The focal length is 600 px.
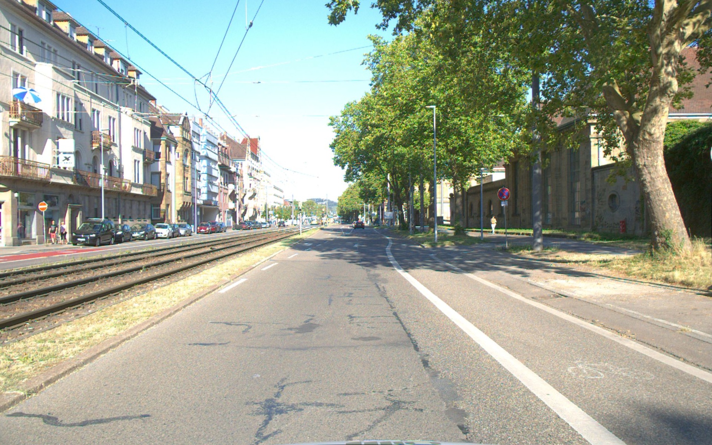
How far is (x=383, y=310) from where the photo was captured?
10467 mm

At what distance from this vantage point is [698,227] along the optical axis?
30.7 m

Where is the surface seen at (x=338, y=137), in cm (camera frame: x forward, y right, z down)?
(7548, -292, -982)

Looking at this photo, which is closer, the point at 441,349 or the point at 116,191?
the point at 441,349

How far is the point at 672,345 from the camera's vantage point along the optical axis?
7.87m

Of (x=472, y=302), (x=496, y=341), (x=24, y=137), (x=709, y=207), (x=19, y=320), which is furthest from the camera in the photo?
(x=24, y=137)

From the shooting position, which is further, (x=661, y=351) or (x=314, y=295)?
(x=314, y=295)

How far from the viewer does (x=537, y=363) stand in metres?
6.65

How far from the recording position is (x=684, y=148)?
30.5m

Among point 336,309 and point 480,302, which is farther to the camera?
point 480,302

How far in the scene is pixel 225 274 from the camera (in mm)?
16412

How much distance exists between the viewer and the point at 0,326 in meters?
8.41

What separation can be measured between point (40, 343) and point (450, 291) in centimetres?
870

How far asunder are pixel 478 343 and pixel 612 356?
160cm

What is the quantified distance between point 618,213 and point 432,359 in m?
36.8

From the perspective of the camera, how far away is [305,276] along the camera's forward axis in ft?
54.8

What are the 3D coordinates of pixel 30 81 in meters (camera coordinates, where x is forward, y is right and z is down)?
(43.13, -23.88, -9.42)

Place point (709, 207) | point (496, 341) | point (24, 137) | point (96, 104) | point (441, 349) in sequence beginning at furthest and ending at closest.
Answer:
point (96, 104) > point (24, 137) > point (709, 207) > point (496, 341) > point (441, 349)

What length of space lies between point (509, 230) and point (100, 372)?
2023 inches

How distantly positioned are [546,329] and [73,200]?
4990cm

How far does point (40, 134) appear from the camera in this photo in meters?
44.3

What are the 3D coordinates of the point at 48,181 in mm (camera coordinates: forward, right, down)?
(44365, -23225, -2652)

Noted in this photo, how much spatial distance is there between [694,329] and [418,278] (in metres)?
8.73
